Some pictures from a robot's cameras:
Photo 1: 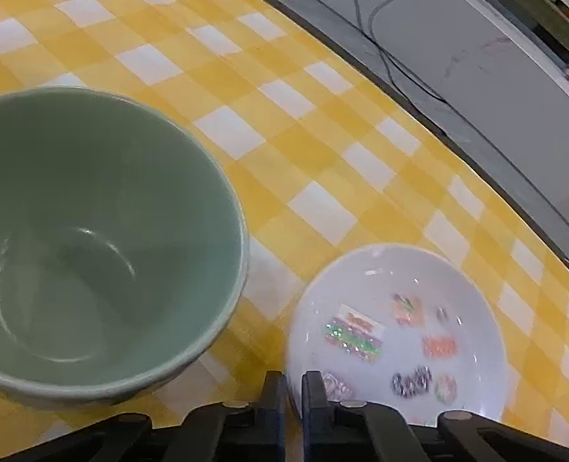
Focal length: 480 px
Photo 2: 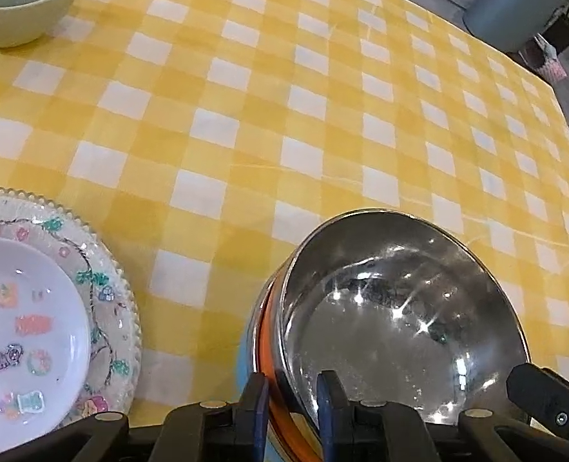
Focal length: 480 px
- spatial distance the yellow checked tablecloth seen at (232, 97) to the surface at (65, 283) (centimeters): 17
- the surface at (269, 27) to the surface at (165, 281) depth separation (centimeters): 14
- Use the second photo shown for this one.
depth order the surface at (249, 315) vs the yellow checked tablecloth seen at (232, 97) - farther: yellow checked tablecloth seen at (232, 97)
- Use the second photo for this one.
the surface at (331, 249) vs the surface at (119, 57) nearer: surface at (331, 249)
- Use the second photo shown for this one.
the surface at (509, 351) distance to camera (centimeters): 19
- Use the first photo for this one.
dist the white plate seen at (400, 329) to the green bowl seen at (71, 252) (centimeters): 13
